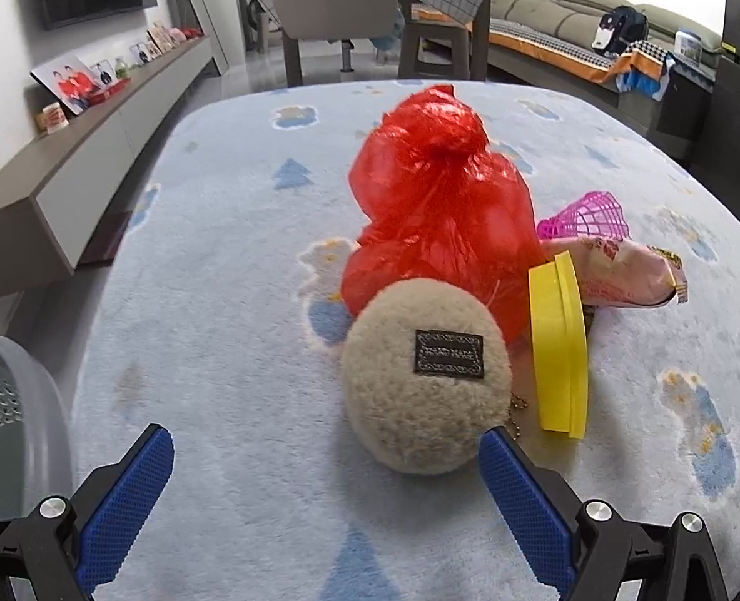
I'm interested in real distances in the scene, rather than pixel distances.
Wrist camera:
the spot at (0, 359) to the spot at (97, 190) straight line = 31.4 inches
the spot at (0, 359) distance to camera = 5.7 inches
the spot at (514, 179) / the spot at (69, 242) distance = 31.9 inches
